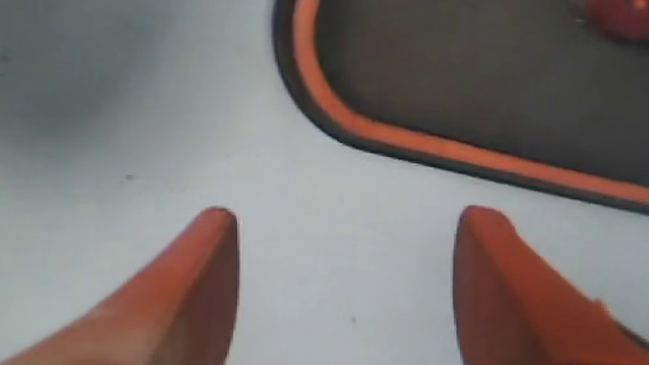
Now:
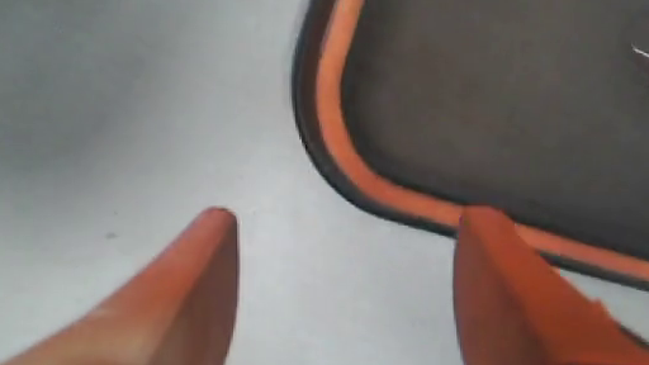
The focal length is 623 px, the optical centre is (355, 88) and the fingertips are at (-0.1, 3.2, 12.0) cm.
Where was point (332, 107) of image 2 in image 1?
[309, 57]
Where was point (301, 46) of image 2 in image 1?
[277, 9]
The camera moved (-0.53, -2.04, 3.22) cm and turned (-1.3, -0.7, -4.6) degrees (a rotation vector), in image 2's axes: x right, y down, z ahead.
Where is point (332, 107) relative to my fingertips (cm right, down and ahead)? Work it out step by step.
Same point in image 1: (309, 57)
Lens distortion: small
Corrected for the turn = (309, 57) rotated by (1.3, 0.7, 4.6) degrees = (320, 40)
Disparity in y = 40 - 107 = -67 px
Pixels from centre = 40 - 88 = -48 px
Depth = (focal length · move down - pixels from centre · move ahead) / disparity = (623 · (-2.04) - (-48) · 3.22) / (-67) = (-1270.92 - (-154.56)) / (-67) = -1116.36 / (-67) = 16.7 cm
Right of the camera = (x - centre x) · depth / focal length = (332 - 355) · 16.7 / 623 = -0.6 cm
Down from the camera = (y - centre y) · depth / focal length = (107 - 88) · 16.7 / 623 = 0.5 cm
From the fingertips = (right, down, depth) - fingertips = (-0.6, 0.5, 16.7) - (-0.1, 3.2, 12.0) = (-0.5, -2.7, 4.7) cm
Is that point where the fingertips would close? no
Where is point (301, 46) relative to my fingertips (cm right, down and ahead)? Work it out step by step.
Same point in image 1: (277, 9)
Lens distortion: small
Corrected for the turn = (277, 9) rotated by (1.3, 0.7, 4.6) degrees = (292, -11)
Disparity in y = -11 - 46 = -57 px
Pixels from centre = -11 - 88 = -99 px
Depth = (focal length · move down - pixels from centre · move ahead) / disparity = (623 · (-2.04) - (-99) · 3.22) / (-57) = (-1270.92 - (-318.78)) / (-57) = -952.14 / (-57) = 16.7 cm
Right of the camera = (x - centre x) · depth / focal length = (301 - 355) · 16.7 / 623 = -1.4 cm
Down from the camera = (y - centre y) · depth / focal length = (46 - 88) · 16.7 / 623 = -1.1 cm
From the fingertips = (right, down, depth) - fingertips = (-1.4, -1.1, 16.7) - (-0.1, 3.2, 12.0) = (-1.3, -4.3, 4.7) cm
Is that point where the fingertips would close? no
